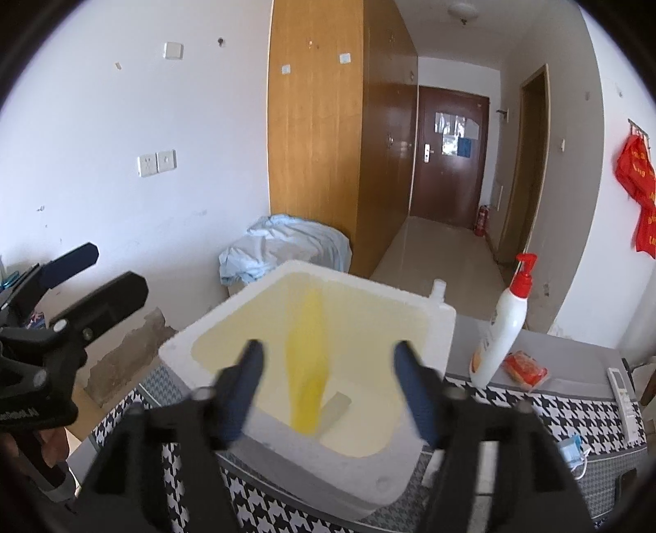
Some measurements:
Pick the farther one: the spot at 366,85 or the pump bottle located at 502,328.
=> Farther: the spot at 366,85
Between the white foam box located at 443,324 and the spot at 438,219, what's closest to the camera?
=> The white foam box located at 443,324.
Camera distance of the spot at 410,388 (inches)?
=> 3.5 inches, roughly.
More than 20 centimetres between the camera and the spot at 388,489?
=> Nope
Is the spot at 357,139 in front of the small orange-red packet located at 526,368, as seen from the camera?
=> Nope
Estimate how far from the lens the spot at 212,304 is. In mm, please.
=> Somewhere near 1282 millimetres.
